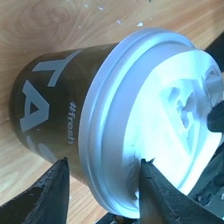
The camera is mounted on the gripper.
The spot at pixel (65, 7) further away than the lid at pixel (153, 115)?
Yes.
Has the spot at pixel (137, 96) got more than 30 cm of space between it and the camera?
No.
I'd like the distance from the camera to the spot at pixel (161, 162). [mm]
~153 mm.
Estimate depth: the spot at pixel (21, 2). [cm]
~20.8 cm.
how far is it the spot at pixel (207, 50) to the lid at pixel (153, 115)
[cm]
~6.1 cm.
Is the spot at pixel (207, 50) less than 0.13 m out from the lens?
No.
